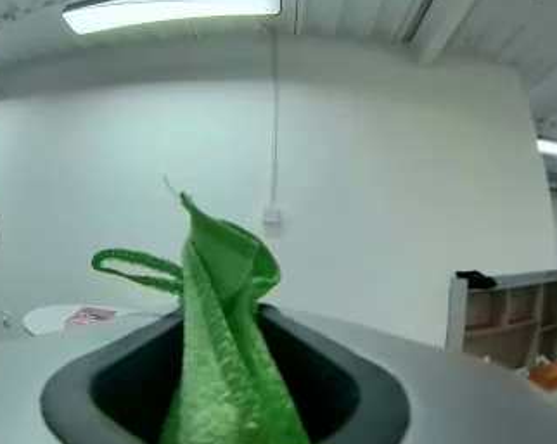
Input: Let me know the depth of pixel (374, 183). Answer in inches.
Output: Looks like 53.4 inches.
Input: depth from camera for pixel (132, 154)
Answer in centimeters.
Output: Close to 133.1 centimeters.
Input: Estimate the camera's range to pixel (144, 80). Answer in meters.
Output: It's roughly 1.386 meters from the lens.
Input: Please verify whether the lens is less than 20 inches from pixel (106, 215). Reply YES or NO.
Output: NO
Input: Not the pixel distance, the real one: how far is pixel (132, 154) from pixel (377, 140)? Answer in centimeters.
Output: Best guess: 141.4 centimeters.
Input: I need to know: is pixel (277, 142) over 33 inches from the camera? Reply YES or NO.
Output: YES
